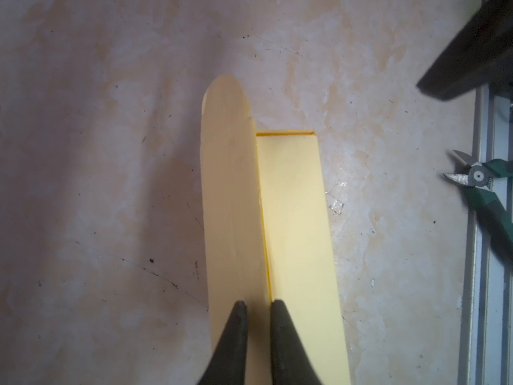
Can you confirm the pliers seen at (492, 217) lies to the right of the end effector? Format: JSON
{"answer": true}
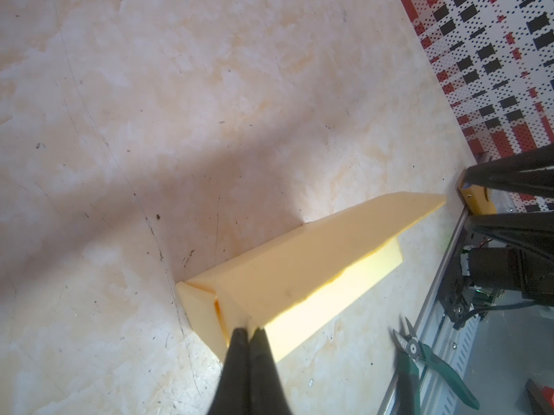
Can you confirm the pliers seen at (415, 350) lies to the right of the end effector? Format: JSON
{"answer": true}
